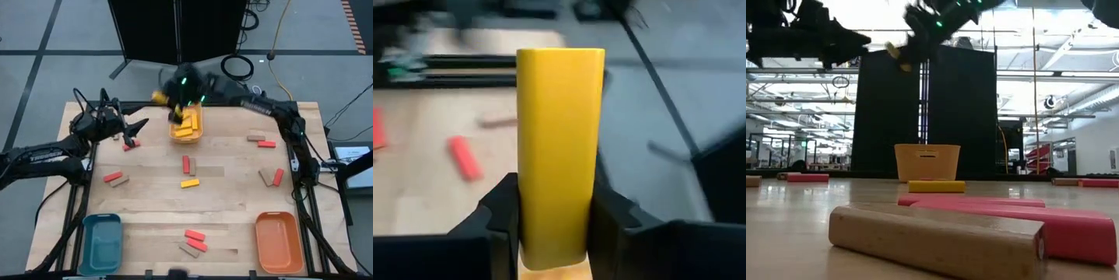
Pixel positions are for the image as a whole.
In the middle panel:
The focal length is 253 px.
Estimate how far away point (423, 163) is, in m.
0.39
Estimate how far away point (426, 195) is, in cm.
36.8
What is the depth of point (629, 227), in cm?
6.3
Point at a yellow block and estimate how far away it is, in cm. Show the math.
Location: (560, 148)
Edges: (517, 163), (595, 163)
Apparent size = 595 - 517 = 78 px
Physical size: about 2.5 cm
Distance from the camera = focal length * physical size / apparent size = 253 * 2.5 / 78 = 8.1 cm
